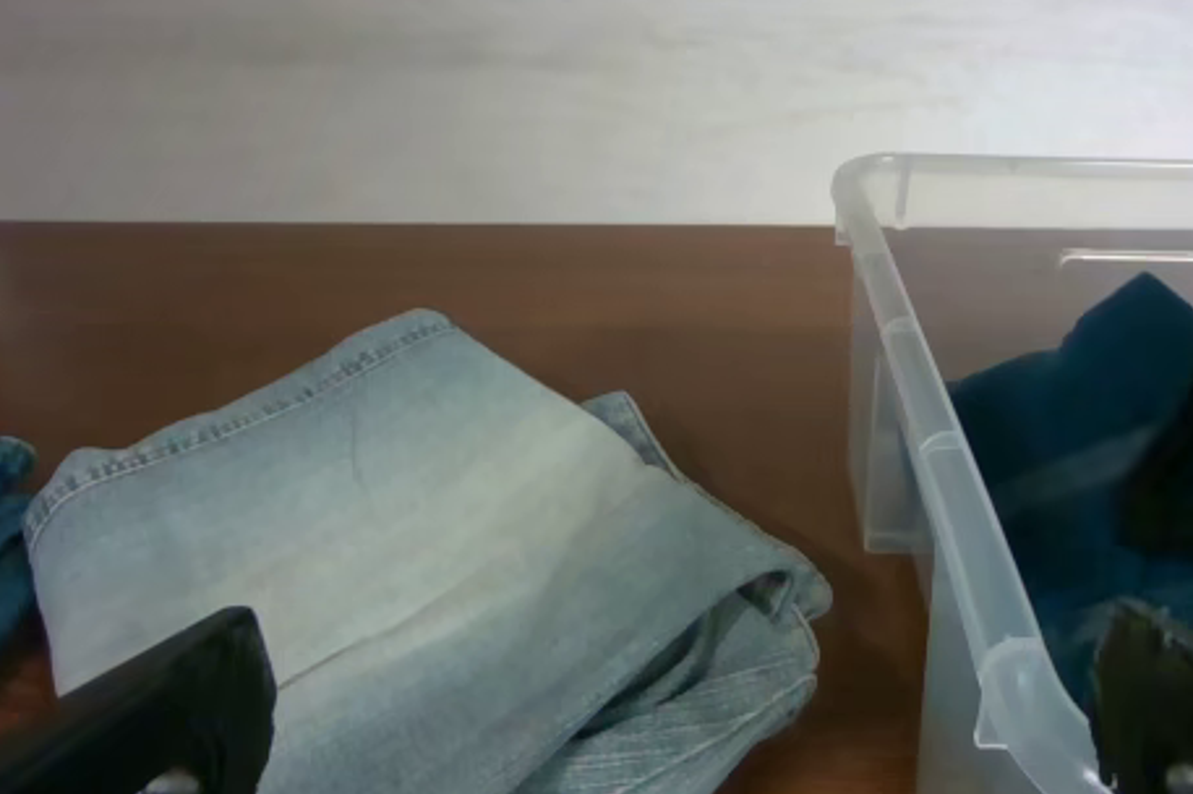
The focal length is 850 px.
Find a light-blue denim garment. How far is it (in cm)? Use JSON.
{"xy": [533, 617], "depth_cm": 26.5}
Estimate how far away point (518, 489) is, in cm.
32.0
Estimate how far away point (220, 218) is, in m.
0.614
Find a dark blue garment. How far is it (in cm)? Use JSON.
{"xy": [1066, 411], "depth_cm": 29.5}
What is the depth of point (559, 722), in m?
0.221
